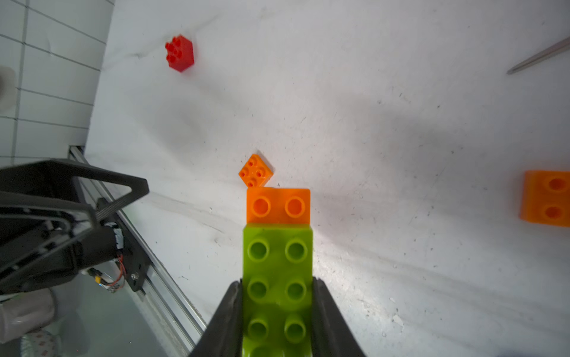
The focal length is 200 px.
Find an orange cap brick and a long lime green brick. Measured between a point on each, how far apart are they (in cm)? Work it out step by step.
Orange cap brick: pixel (256, 174), depth ≈ 22.4 cm
Long lime green brick: pixel (278, 246), depth ≈ 8.4 cm
Gap across the image ≈ 3.9 cm
Depth gap = 22.4 - 8.4 = 14.0 cm
Distance = √(gap across the image² + depth gap²) = √(3.9² + 14.0²) = 14.5 cm
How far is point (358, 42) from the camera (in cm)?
18.5
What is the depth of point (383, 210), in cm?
17.5
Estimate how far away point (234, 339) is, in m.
0.072
